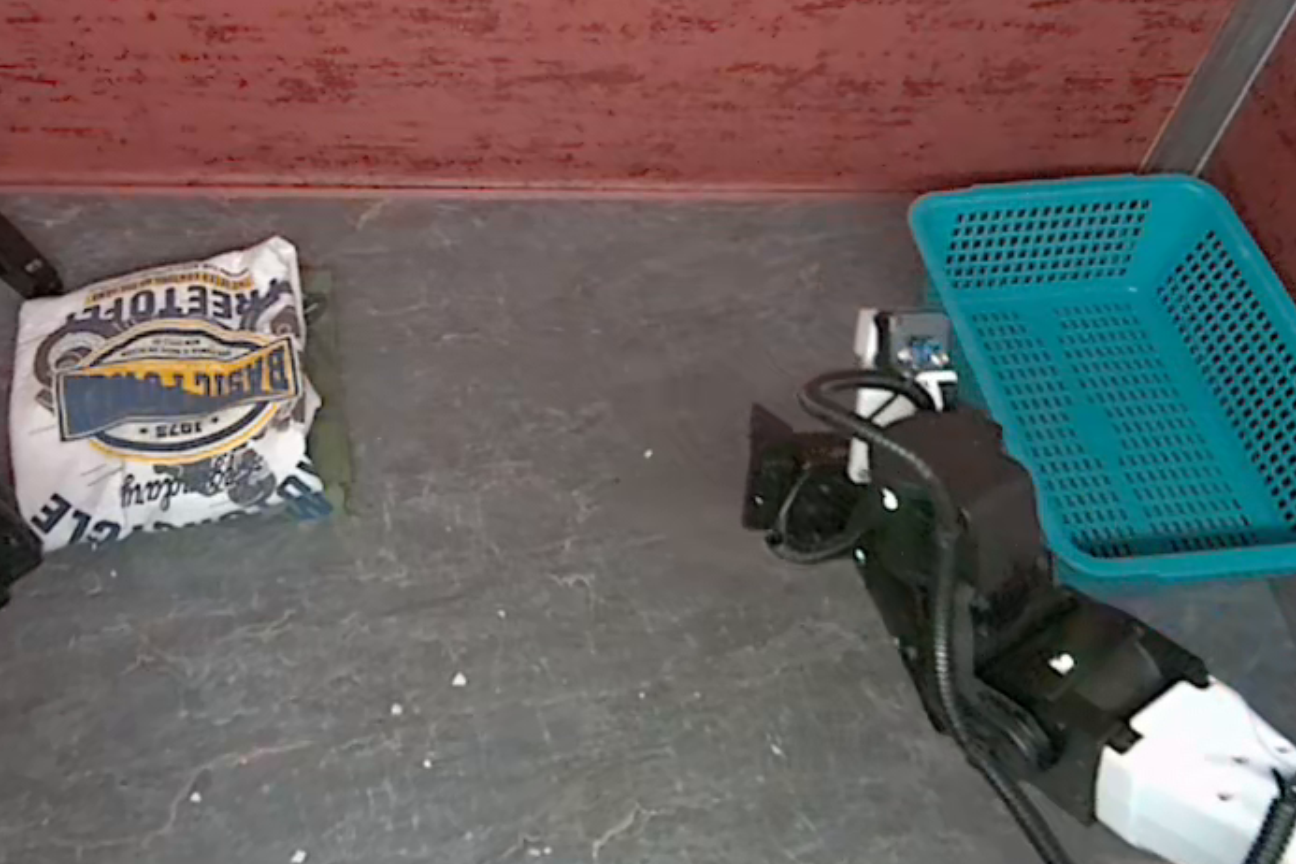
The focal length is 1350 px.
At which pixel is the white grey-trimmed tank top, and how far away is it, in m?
(148, 395), 0.995 m
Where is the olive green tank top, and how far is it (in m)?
(316, 290), 1.132 m
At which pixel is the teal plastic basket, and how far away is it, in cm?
(1128, 343), 114.2 cm
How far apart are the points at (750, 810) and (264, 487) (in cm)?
39.5
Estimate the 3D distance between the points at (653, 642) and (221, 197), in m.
0.567
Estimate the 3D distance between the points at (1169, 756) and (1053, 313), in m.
0.686
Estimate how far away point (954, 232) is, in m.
1.119
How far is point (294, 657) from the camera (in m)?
0.954
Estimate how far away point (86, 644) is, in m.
0.957
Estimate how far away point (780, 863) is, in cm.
86.5
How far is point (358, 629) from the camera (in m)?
0.966
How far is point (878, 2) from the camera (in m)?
1.113
